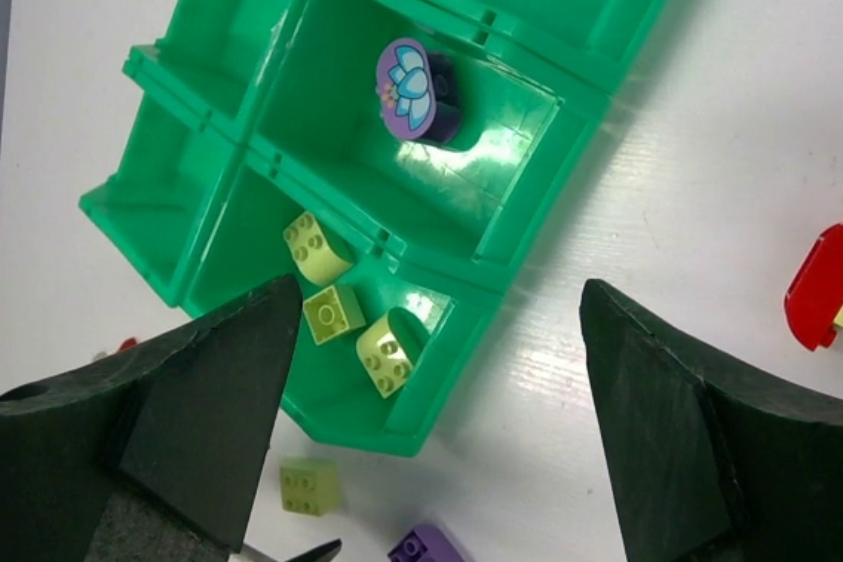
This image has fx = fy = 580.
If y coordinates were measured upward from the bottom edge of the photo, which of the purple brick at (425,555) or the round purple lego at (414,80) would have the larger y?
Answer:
the round purple lego
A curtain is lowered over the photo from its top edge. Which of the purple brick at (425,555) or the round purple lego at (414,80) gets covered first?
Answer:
the round purple lego
